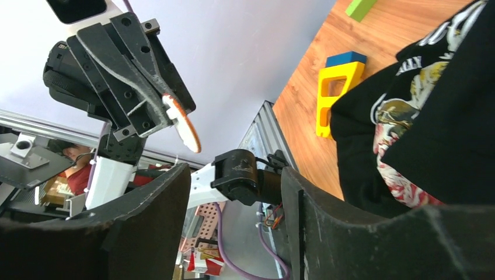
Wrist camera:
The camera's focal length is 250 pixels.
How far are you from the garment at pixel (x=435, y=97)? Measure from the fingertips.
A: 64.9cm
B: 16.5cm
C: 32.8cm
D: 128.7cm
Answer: B
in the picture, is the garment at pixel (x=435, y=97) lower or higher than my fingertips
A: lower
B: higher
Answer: B
